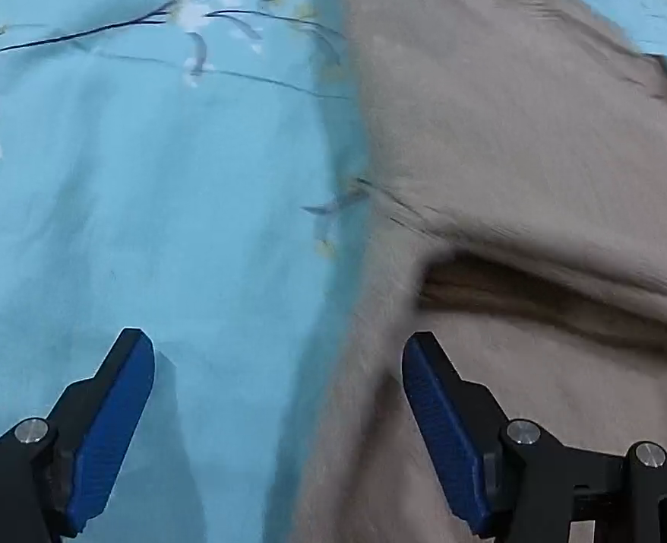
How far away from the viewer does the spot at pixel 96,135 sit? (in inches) It's about 5.6 inches away.
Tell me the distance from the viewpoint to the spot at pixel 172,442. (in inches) 4.5 inches, roughly.
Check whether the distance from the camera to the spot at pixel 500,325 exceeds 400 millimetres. No.
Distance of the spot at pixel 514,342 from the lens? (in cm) 14.8 centimetres from the camera.
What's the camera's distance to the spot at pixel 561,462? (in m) Close to 0.073 metres.
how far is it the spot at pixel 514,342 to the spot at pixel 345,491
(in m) My estimate is 0.074 metres.
